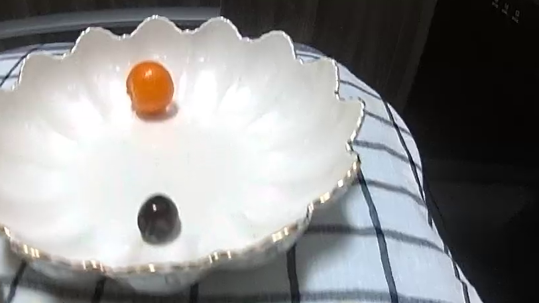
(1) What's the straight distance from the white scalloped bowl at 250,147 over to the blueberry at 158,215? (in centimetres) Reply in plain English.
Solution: Measured point to point, the white scalloped bowl at 250,147 and the blueberry at 158,215 are 11.6 centimetres apart.
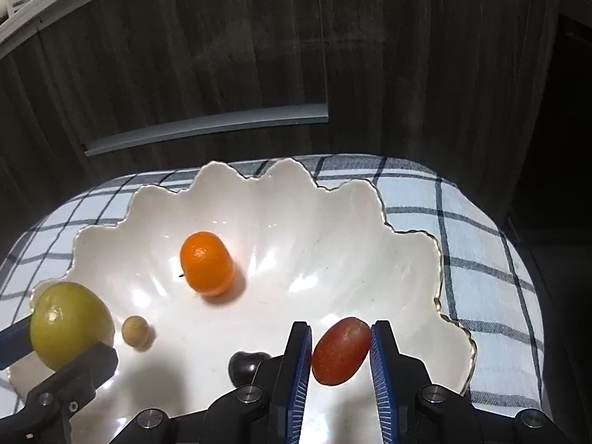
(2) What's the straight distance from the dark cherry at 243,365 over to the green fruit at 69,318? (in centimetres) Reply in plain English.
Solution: Measured point to point, the dark cherry at 243,365 and the green fruit at 69,318 are 9.9 centimetres apart.
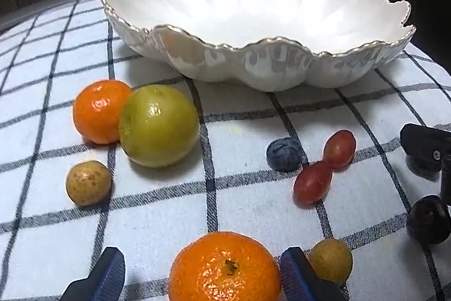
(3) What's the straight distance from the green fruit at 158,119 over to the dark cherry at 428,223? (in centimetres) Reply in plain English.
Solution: Measured point to point, the green fruit at 158,119 and the dark cherry at 428,223 are 15.8 centimetres apart.
